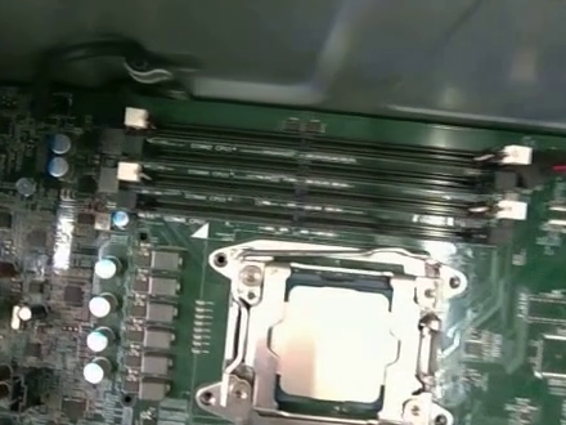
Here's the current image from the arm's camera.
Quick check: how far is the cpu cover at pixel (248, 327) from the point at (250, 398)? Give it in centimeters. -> 2.8 centimeters
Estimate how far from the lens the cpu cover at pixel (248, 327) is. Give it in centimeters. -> 19.7 centimeters
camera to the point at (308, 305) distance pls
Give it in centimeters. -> 19.6 centimeters
